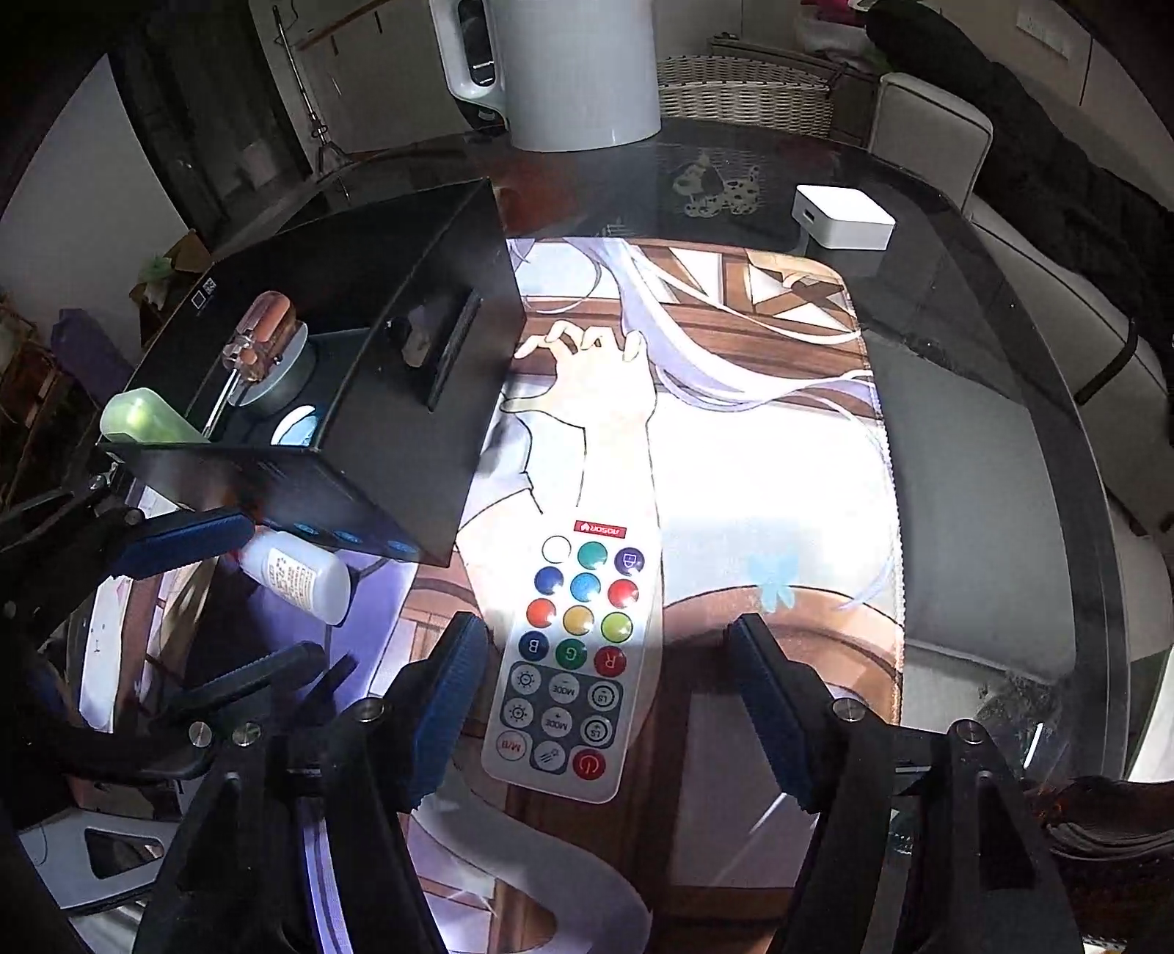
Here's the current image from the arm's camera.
[request] Which 3D move takes the black box at x=417, y=266 to the remote at x=564, y=700, stated as camera left/right, up/down and forward/back distances? Measure in cm.
[reply] Right 3.9 centimeters / down 11.9 centimeters / forward 1.9 centimeters
[request] is the remote too wide for a gripper opening of 8 centimeters? Write 1 for yes and 0 for no.
[reply] 0
